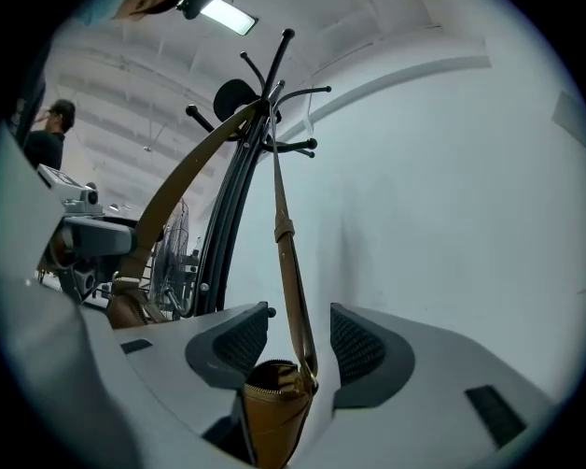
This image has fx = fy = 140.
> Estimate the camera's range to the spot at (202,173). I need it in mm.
3523mm.
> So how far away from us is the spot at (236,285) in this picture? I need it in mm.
Roughly 859mm.
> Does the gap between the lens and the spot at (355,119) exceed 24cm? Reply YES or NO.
YES
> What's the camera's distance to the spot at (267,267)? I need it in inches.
It's roughly 27.1in from the lens.
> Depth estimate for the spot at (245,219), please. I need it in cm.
I'd estimate 106.6cm.
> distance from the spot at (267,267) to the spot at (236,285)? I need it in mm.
340mm
